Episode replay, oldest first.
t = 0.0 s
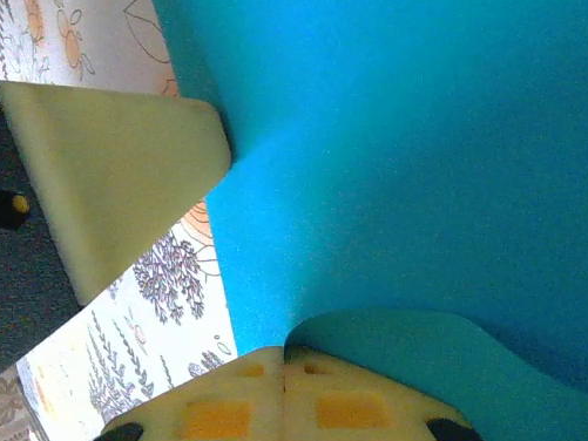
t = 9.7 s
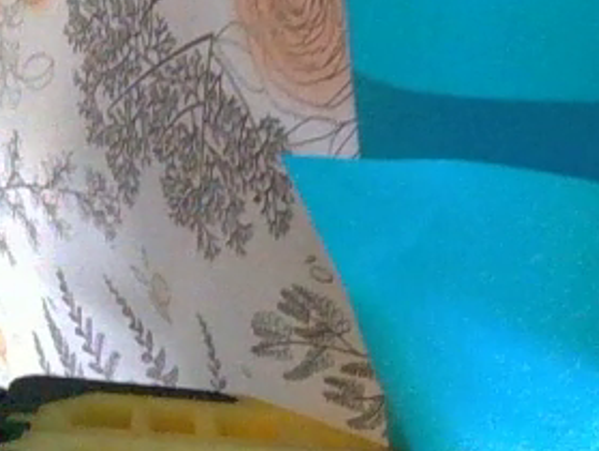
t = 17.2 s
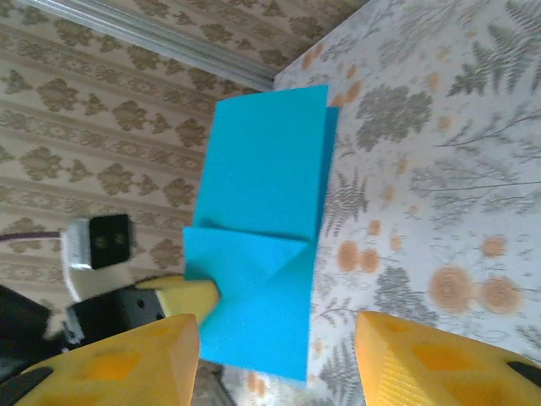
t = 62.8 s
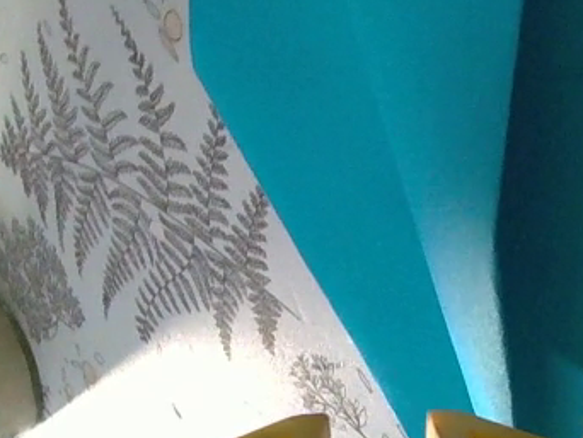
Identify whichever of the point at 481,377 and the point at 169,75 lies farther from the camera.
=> the point at 169,75
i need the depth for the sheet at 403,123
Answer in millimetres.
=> about 117 millimetres
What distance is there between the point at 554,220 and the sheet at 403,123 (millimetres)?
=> about 32 millimetres
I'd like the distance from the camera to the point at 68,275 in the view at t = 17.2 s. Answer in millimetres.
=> about 252 millimetres
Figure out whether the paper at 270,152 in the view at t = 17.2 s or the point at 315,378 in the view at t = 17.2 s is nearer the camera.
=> the paper at 270,152 in the view at t = 17.2 s
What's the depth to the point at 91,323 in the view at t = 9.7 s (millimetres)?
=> about 241 millimetres
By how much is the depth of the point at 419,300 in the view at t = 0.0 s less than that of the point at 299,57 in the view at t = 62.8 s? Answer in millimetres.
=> 64 millimetres
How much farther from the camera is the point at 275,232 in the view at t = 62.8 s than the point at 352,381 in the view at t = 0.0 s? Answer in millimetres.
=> 78 millimetres
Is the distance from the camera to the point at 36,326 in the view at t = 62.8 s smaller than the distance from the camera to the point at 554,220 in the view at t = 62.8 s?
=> no
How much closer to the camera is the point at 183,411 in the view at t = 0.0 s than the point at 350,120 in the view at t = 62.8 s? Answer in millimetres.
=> 58 millimetres
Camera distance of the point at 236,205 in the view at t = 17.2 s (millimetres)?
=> about 229 millimetres
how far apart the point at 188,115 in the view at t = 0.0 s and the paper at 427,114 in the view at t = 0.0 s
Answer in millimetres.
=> about 44 millimetres
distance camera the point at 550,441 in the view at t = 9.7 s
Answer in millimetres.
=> about 114 millimetres
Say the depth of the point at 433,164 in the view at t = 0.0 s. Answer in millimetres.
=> about 61 millimetres
